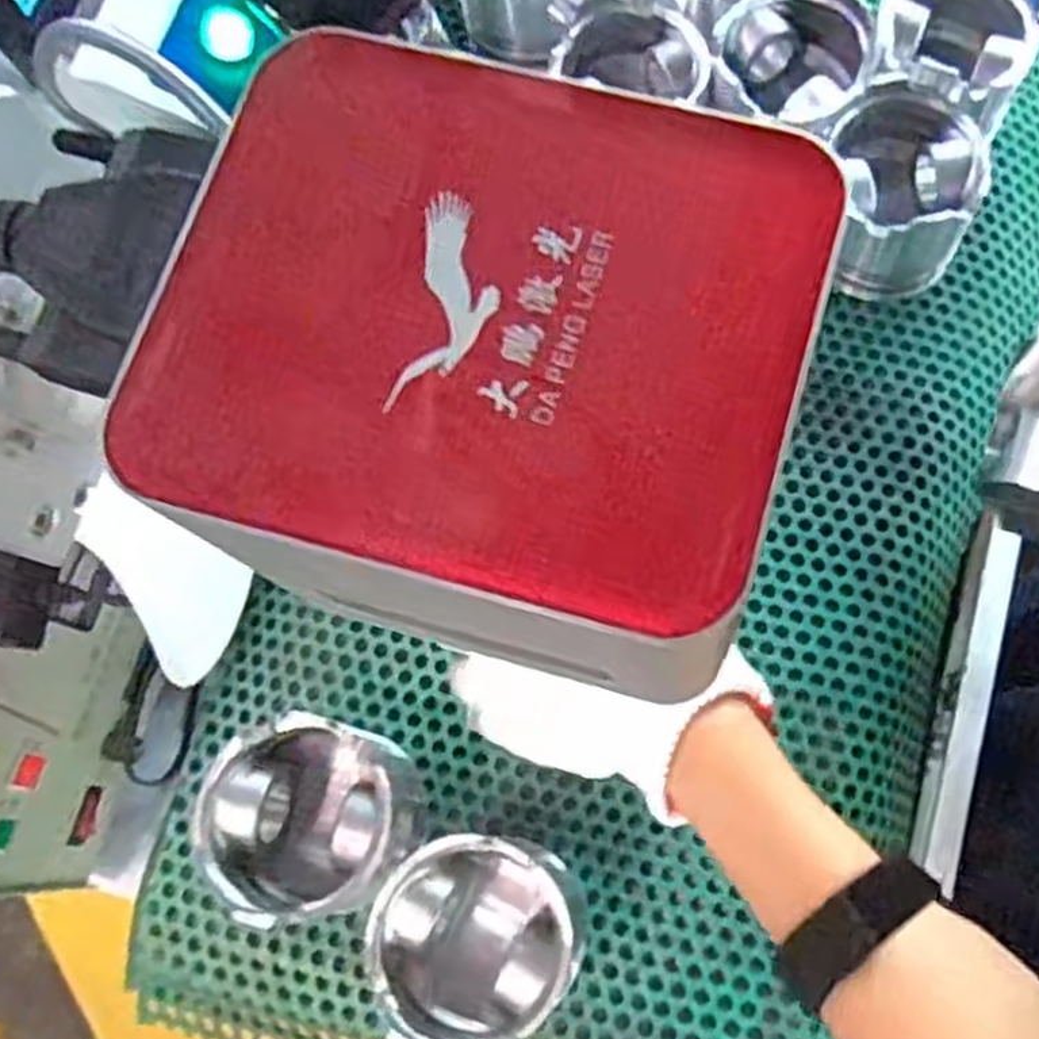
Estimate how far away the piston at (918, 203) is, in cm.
59.9
